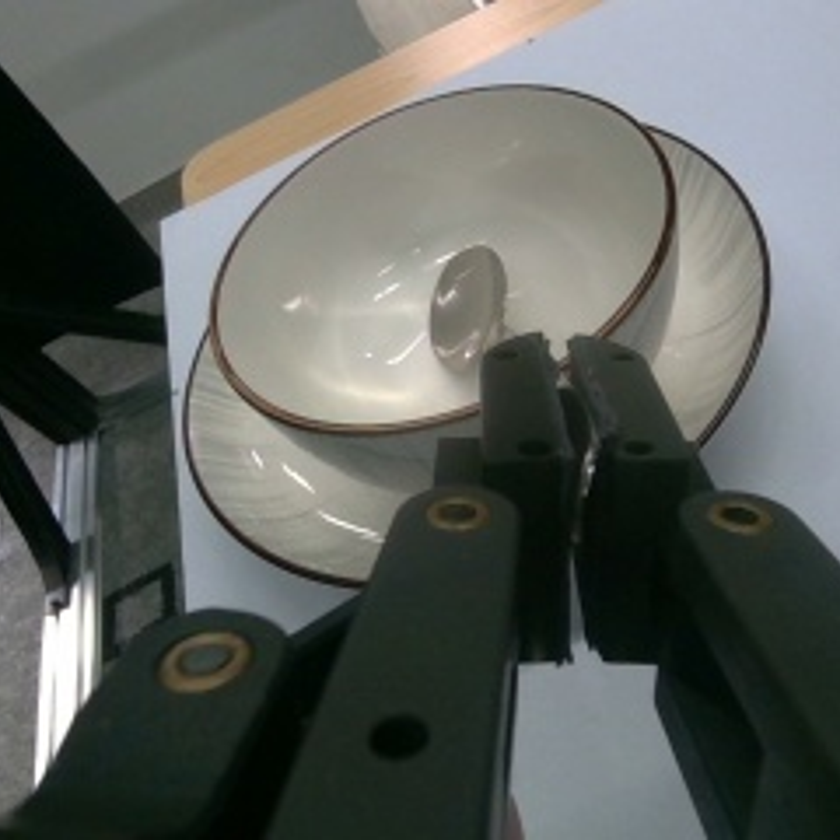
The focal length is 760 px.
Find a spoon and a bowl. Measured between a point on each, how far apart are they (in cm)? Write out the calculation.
Spoon: at (463, 323), depth ≈ 20.9 cm
Bowl: at (512, 166), depth ≈ 21.0 cm
Gap in the image plane ≈ 4.6 cm
Depth gap = 21.0 - 20.9 = 0.1 cm
Straight-line distance = √(gap in the image plane² + depth gap²) = √(4.6² + 0.1²) = 4.6 cm
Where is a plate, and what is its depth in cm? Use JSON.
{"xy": [306, 491], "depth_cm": 21.3}
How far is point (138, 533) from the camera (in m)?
1.127
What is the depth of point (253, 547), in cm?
19.3
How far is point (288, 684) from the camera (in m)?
0.061
